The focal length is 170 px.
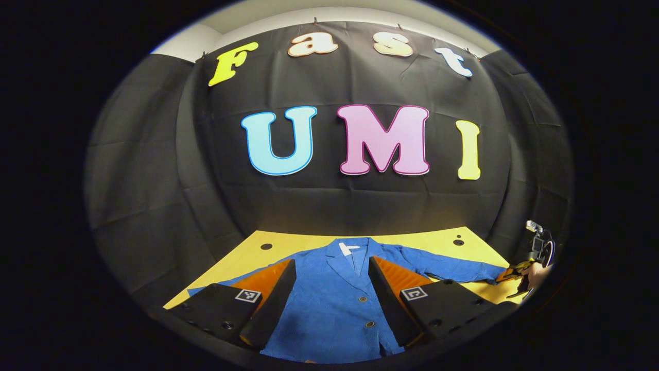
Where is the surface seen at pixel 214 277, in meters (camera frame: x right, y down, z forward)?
(-0.408, 0.359, 0.403)

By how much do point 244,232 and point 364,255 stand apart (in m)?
0.688

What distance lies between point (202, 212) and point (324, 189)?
68.6cm

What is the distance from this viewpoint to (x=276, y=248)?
64.2 cm

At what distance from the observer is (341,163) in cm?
63.5

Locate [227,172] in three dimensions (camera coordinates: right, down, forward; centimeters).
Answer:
(-50.3, -10.1, 70.5)

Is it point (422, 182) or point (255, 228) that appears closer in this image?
point (422, 182)

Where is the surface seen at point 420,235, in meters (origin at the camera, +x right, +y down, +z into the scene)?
(0.435, 0.240, 0.659)

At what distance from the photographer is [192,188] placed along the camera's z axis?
660mm

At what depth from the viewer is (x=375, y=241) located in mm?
611

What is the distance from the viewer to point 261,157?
0.655 m

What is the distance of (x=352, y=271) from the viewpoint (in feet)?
1.479

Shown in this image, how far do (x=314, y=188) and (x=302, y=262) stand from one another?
34.2 cm

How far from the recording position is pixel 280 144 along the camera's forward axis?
63.0 cm

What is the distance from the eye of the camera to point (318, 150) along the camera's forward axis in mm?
625

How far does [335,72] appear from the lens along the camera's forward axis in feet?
1.611

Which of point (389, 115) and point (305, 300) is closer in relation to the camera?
point (305, 300)

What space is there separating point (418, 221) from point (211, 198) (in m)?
1.081

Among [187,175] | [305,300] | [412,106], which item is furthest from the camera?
[187,175]

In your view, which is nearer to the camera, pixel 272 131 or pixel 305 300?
pixel 305 300

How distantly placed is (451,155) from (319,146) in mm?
573

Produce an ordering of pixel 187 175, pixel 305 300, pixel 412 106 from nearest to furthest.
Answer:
1. pixel 305 300
2. pixel 412 106
3. pixel 187 175

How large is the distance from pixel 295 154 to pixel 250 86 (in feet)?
1.424
